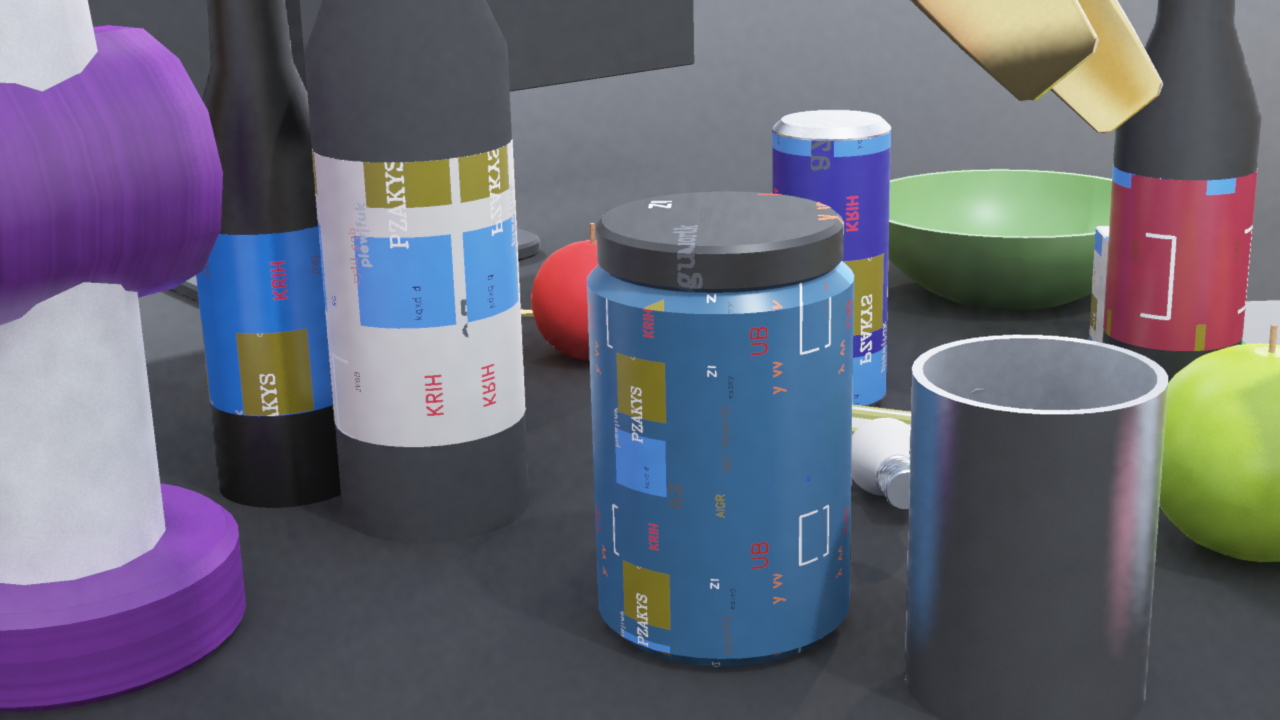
**Question:** How far away does the mug at column 1032, row 528 sit from the point where this was shot (mm)? Roughly is fine.
**Answer:** About 500 mm

**Question:** How far away does the bowl at column 999, row 212 sit from the point where this was shot (mm)? Roughly is fine.
**Answer:** About 1049 mm

**Question:** How far away does the point at column 45, row 513 sit from the point where this was shot (mm)? Roughly is fine.
**Answer:** About 558 mm

**Question:** How far away does the bulb at column 883, row 460 sit from the point where this was shot (mm)? Roughly is fine.
**Answer:** About 684 mm

**Question:** How far away does the jar at column 722, row 424 sit from the point where this was shot (mm)? Roughly is fine.
**Answer:** About 539 mm

**Question:** How far away does the point at column 955, row 270 sit from the point where this was shot (mm)? Roughly is fine.
**Answer:** About 921 mm

